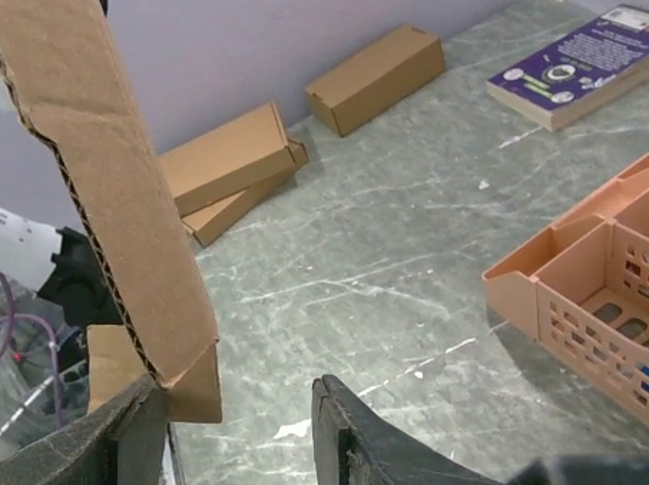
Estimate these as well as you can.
**Measure longest side of the cardboard located at [404, 59]. Measure in inches. Round it. Leave out the unit.**
8

**In terms of distance to the camera, which is greater: the purple book or the cardboard located at [404, 59]?**
cardboard

